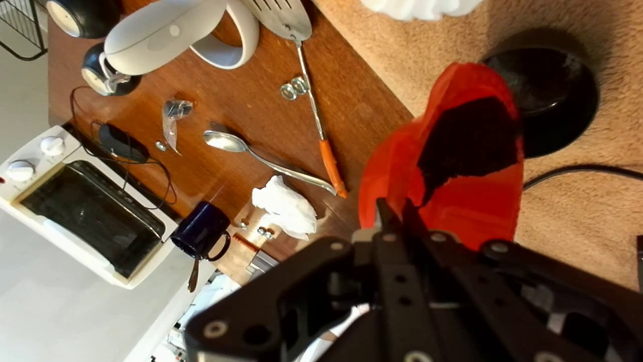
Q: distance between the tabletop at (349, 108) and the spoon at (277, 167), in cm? 18.1 centimetres
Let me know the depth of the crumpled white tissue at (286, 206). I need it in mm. 575 millimetres
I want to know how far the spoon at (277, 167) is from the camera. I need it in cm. 52.6 centimetres
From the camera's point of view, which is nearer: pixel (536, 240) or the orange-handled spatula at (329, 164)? Pixel (536, 240)
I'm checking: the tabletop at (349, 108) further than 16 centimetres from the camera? Yep
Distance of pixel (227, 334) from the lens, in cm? 8.3 centimetres
